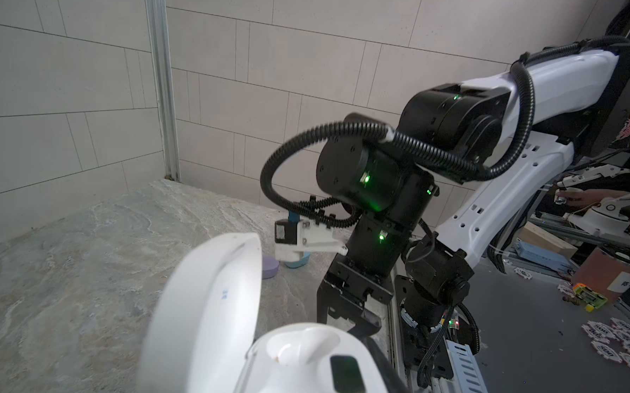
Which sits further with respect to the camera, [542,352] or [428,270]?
[542,352]

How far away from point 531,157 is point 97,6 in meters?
0.859

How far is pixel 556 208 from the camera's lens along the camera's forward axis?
1.075 m

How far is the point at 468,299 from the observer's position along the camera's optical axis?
500 mm

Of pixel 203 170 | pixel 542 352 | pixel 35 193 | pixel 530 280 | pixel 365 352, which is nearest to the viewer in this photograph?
pixel 365 352

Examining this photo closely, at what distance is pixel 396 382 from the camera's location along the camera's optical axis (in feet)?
0.208

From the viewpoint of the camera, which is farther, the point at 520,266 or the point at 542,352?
the point at 520,266

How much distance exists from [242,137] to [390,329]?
0.622 m

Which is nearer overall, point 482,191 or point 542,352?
point 482,191

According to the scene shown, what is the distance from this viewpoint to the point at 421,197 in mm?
234

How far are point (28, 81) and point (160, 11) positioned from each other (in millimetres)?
346

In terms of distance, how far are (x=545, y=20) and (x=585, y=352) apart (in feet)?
1.986

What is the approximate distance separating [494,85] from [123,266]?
600mm

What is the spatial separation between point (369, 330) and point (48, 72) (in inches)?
28.16

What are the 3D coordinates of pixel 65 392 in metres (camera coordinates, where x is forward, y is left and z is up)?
(0.245, 0.285, -0.210)

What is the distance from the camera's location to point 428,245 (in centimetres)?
36.7

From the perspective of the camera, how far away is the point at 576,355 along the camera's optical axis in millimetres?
420

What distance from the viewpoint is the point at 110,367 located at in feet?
0.906

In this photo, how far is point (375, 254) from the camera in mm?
245

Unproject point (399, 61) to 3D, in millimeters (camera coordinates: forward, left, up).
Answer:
(583, -196, 295)

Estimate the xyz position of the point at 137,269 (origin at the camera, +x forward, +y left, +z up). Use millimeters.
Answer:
(419, 328, -127)

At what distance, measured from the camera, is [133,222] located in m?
0.536

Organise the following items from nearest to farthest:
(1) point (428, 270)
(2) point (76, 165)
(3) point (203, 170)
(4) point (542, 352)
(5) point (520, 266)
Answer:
1. (1) point (428, 270)
2. (4) point (542, 352)
3. (2) point (76, 165)
4. (5) point (520, 266)
5. (3) point (203, 170)
